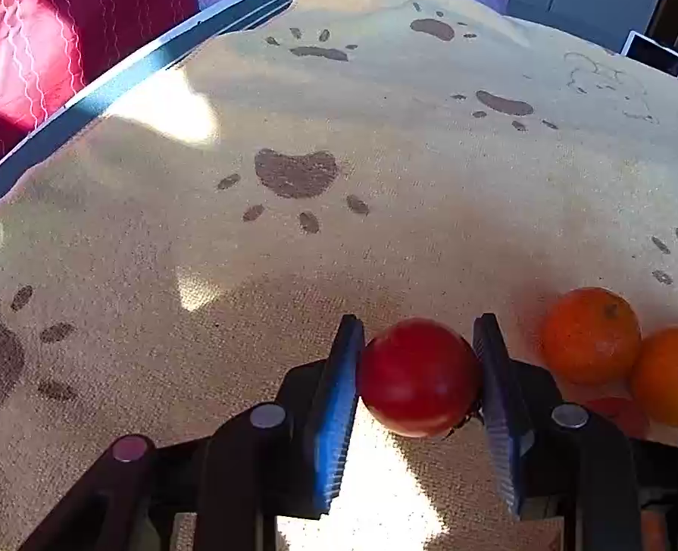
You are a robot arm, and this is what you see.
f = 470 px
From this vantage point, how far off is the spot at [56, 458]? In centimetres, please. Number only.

12.2

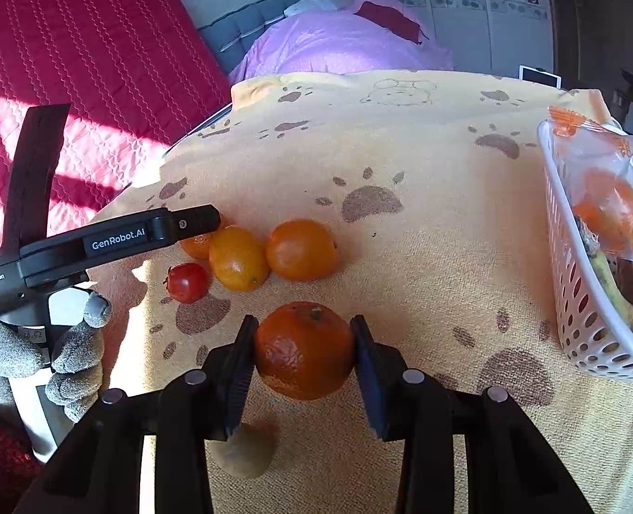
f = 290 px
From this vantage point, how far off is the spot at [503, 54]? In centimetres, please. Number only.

215.4

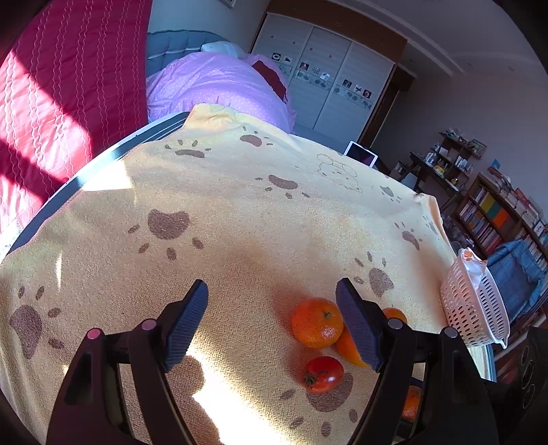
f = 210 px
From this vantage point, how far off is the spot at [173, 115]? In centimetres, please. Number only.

40.4

